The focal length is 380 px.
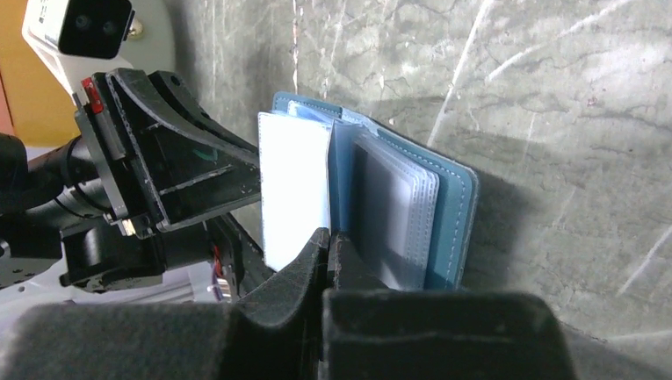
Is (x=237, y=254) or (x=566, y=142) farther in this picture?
(x=237, y=254)

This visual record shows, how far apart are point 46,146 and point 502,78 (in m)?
0.437

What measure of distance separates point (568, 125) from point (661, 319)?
0.173 feet

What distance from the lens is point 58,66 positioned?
23.3 cm

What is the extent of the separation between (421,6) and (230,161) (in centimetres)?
14.5

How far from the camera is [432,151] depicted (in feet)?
0.478

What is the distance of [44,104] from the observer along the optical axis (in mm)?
383

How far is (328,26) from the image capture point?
0.631 feet

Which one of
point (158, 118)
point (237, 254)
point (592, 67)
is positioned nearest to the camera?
point (592, 67)

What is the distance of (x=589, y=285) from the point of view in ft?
0.338

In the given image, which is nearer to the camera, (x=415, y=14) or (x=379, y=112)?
(x=415, y=14)

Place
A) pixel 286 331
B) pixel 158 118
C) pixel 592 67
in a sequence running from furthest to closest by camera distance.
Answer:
pixel 158 118 > pixel 592 67 > pixel 286 331

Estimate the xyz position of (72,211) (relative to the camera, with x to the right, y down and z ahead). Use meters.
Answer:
(-0.182, 0.015, 0.267)

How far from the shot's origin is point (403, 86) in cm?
15.3

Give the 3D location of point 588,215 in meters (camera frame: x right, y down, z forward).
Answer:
(0.068, 0.007, 0.100)

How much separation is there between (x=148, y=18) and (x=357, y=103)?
1.167 ft

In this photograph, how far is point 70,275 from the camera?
1.234 ft

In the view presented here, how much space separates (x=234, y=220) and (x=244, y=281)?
0.216 feet

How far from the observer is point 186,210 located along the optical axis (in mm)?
243

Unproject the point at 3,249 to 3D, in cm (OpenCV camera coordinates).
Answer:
(-23.5, 4.2, 27.4)

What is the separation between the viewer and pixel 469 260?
139 millimetres

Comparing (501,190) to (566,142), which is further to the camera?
(501,190)

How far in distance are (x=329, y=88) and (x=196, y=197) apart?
111mm
